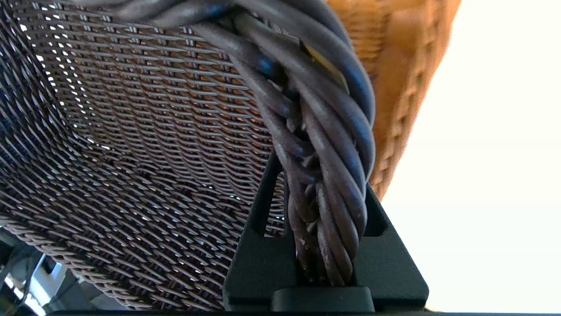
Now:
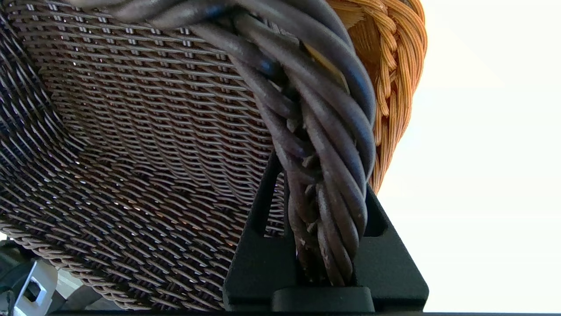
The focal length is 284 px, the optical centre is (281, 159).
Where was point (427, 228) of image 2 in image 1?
[438, 200]
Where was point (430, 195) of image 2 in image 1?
[441, 166]
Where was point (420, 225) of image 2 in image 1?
[431, 198]
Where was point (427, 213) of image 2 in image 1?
[438, 185]
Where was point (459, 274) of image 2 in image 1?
[467, 247]
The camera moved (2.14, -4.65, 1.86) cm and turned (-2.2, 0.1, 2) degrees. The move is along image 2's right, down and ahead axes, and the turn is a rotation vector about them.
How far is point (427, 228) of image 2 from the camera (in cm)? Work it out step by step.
Match in image 1: (438, 200)
Lens distortion: small
Without the rotation = (438, 200) rotated by (2.2, -0.1, -2) degrees = (438, 183)
Parallax in y = 183 − 228 = -45 px
Pixels from centre = 183 − 159 = 24 px
Depth = (focal length × move down − pixels from centre × move ahead) / parallax = (284 × (-4.65) − 24 × 1.86) / (-45) = (-1320.6 − 44.64) / (-45) = -1365.24 / (-45) = 30.3 cm
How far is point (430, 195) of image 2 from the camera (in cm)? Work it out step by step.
Match in image 1: (441, 166)
Lens distortion: small
Without the rotation = (441, 166) rotated by (2.2, -0.1, -2) degrees = (440, 150)
Parallax in y = 150 − 195 = -45 px
Pixels from centre = 150 − 159 = -9 px
Depth = (focal length × move down − pixels from centre × move ahead) / parallax = (284 × (-4.65) − (-9) × 1.86) / (-45) = (-1320.6 − (-16.74)) / (-45) = -1303.86 / (-45) = 29.0 cm
